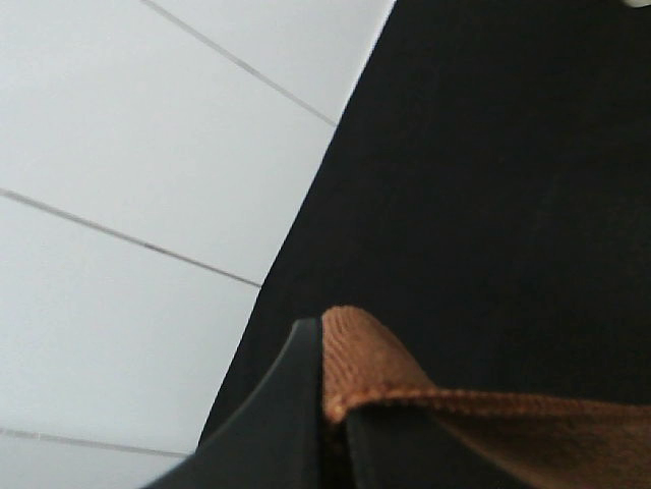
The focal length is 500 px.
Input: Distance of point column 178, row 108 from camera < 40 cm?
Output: nope
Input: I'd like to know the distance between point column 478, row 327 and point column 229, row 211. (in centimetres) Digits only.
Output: 54.9
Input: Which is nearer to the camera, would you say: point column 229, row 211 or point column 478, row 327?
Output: point column 478, row 327
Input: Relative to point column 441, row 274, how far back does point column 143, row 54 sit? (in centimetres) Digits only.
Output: 15.1
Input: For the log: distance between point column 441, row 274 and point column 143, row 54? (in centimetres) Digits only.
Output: 62.3
